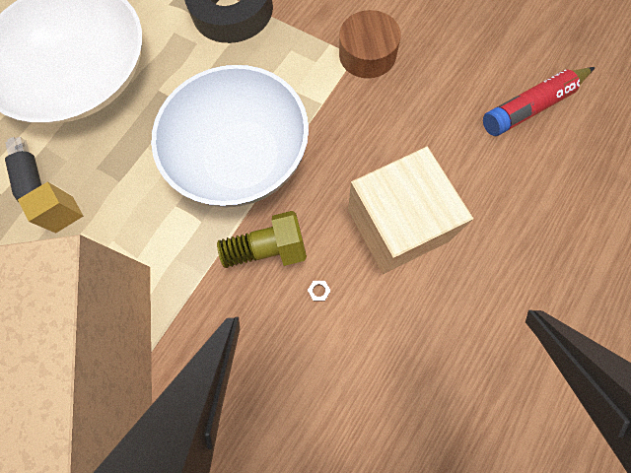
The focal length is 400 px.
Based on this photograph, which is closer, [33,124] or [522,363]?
[522,363]

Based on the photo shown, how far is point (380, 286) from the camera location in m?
0.266

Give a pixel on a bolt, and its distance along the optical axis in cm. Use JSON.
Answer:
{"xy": [265, 243], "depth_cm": 25.2}

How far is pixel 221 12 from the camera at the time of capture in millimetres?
313

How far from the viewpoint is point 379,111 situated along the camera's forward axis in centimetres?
30.3

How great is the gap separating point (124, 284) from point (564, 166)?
0.308 m

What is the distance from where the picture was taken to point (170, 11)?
33.9cm

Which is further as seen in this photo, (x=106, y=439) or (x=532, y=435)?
(x=532, y=435)

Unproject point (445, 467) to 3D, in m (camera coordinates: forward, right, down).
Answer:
(0.235, 0.077, 0.137)

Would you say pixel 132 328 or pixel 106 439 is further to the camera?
pixel 132 328

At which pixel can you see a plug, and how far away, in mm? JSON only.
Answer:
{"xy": [21, 168], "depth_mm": 287}

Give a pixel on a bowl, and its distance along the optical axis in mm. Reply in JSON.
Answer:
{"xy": [230, 136], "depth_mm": 298}

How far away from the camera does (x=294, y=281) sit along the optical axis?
0.270 m

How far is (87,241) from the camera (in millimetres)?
205

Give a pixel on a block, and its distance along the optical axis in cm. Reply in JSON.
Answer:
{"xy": [50, 208], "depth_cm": 26.3}

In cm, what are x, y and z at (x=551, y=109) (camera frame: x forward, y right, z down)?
(29.8, 17.8, -9.5)

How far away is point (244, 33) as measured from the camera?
0.321 meters

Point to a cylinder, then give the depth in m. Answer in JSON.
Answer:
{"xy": [369, 43], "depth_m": 0.295}

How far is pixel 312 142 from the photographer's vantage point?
0.980ft

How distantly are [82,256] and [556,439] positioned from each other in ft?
0.939

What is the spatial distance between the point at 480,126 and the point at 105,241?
0.943ft

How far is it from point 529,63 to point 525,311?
7.66 inches

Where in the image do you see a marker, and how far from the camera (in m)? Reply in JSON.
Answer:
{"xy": [534, 101], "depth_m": 0.280}
